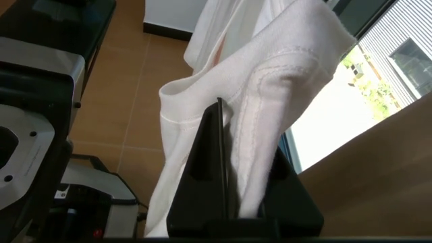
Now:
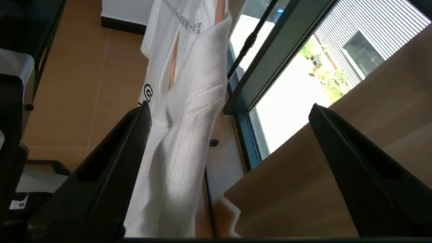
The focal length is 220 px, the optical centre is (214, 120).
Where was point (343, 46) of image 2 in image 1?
[390, 55]
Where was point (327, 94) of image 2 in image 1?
[368, 106]
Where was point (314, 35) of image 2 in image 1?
[357, 43]
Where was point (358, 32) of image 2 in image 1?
[408, 39]
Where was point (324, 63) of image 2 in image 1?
[366, 72]
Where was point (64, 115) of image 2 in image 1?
[104, 113]
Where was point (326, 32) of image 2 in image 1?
[370, 40]
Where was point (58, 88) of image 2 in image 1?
[100, 89]
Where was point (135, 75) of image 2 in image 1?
[170, 79]
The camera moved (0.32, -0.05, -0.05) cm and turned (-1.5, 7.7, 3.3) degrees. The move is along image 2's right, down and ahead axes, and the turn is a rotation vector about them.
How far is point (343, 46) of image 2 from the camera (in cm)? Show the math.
In image 1: (390, 55)
Lens distortion: small
Corrected for the turn = (390, 55) rotated by (1.5, -7.7, -3.3) degrees = (343, 46)
Disparity in x = 343 - 343 = 0 px, too small to triangulate
Depth ≈ 98.3 cm
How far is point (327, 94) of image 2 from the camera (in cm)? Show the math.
In image 1: (368, 106)
Lens distortion: small
Corrected for the turn = (368, 106) rotated by (1.5, -7.7, -3.3) degrees = (327, 94)
Disparity in x = 327 - 327 = 0 px, too small to triangulate
Depth ≈ 105.4 cm
